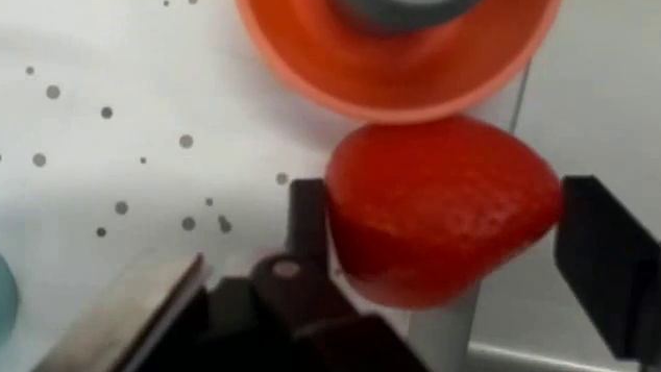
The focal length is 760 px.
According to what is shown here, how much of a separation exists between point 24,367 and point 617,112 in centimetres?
18.4

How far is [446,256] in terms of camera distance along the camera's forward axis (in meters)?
0.144

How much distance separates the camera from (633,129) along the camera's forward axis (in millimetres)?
237

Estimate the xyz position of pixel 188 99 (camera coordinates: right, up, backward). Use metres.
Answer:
(-0.035, 0.021, -0.186)

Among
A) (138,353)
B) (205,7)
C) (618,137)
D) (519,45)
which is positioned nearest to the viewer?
(138,353)

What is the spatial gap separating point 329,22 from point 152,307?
6.8 centimetres

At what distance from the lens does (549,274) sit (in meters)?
0.244

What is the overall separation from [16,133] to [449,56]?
10.8 cm

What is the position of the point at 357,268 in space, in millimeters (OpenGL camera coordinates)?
(5, -16, -151)

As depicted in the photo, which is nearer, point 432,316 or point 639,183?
point 432,316

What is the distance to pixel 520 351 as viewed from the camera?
248 millimetres

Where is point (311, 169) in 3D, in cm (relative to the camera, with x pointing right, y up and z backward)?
(-0.5, 0.4, -18.9)

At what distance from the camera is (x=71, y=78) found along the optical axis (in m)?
0.185

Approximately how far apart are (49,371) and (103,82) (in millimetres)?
101

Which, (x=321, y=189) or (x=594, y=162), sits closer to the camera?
(x=321, y=189)

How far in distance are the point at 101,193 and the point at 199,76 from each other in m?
0.038

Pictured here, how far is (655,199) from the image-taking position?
24.1 cm

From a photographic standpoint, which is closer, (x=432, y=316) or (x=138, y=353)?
(x=138, y=353)

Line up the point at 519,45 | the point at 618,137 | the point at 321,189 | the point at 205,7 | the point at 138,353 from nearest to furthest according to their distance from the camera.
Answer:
the point at 138,353 → the point at 519,45 → the point at 321,189 → the point at 205,7 → the point at 618,137

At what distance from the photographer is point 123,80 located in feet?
0.607

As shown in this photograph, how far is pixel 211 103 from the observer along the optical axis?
18.6cm

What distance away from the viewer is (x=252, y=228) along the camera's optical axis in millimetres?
191

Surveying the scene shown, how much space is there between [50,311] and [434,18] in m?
0.127
